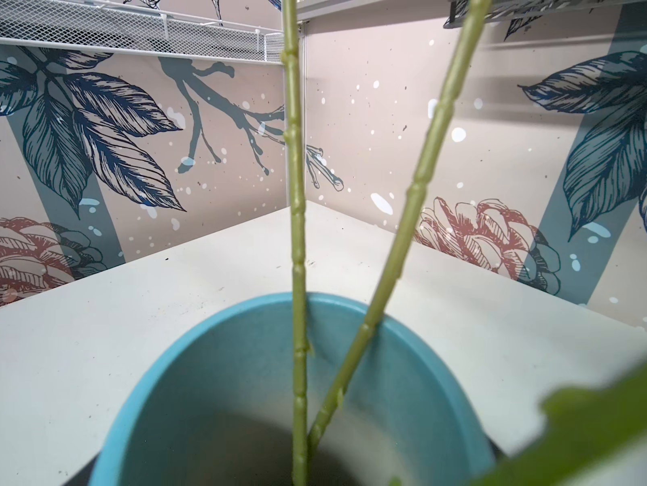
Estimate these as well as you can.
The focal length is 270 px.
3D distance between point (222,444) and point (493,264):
0.552 m
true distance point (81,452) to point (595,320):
0.626 m
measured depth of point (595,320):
0.413 m
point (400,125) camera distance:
0.563 m
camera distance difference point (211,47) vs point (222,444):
0.416 m
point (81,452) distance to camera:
0.228 m
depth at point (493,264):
0.518 m
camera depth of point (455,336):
0.373 m
